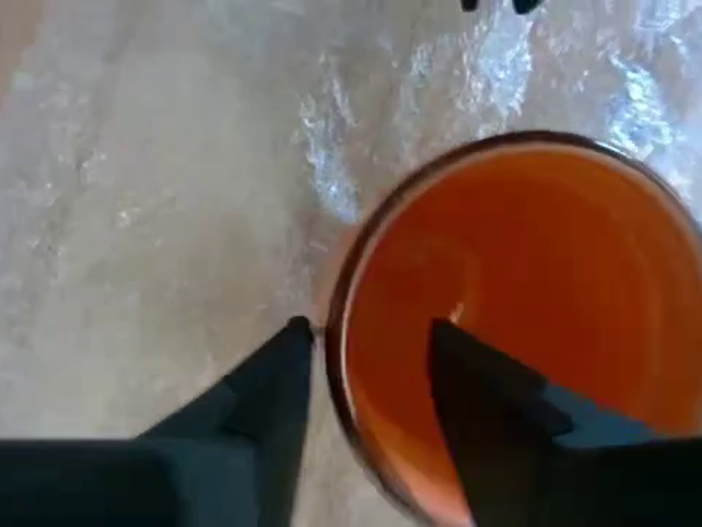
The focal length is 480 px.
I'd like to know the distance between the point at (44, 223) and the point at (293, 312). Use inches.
4 in

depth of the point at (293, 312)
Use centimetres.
18 cm

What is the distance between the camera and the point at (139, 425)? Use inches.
7 in

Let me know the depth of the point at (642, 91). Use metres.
0.18 m

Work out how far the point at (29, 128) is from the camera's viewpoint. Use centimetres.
17 cm

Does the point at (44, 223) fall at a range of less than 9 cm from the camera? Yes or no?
No

